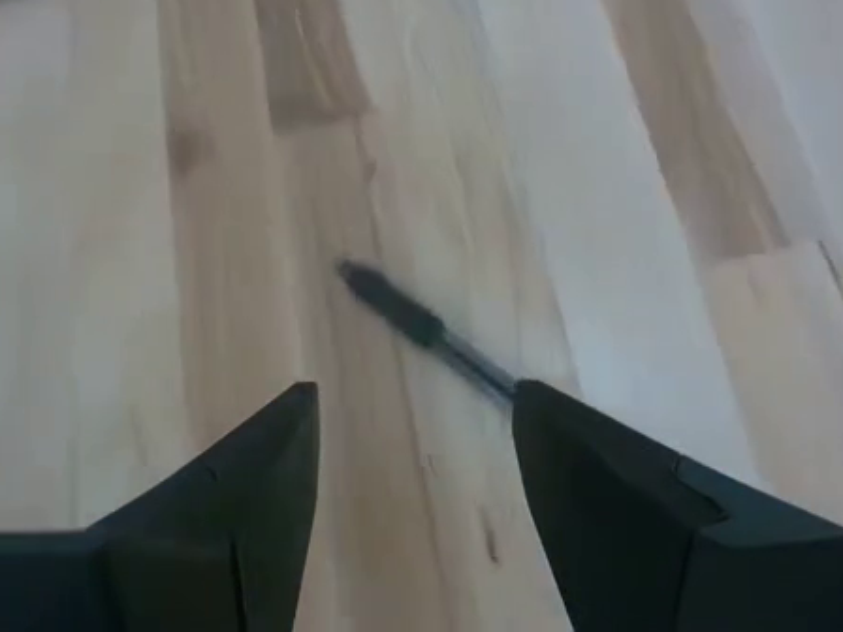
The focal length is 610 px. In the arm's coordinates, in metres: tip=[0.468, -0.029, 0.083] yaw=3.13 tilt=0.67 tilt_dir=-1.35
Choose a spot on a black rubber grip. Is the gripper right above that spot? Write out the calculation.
Black rubber grip: at (375, 290)
Where the gripper would land: (441, 436)
Error right in the image ≈ -0.021 m
Error up in the image ≈ 0.049 m
Image right, in the arm's axes = (cos(yaw), sin(yaw)) = (cos(3.13), sin(3.13)) = (-1.000, 0.012)
Image up, in the arm's axes = (-sin(yaw), cos(yaw)) = (-0.012, -1.000)
Move = error right × image right + error up × image up = -0.021 × (-1.000, 0.012) + 0.049 × (-0.012, -1.000) = (0.020, -0.049) m
Target = tip + move = (0.468, -0.029) + (0.020, -0.049) = (0.488, -0.078) m
Length of the move = √(0.020² + (-0.049)²) = 0.053 m
Lined up (within 0.02 m)? 0.053 ≥ 0.02, so no
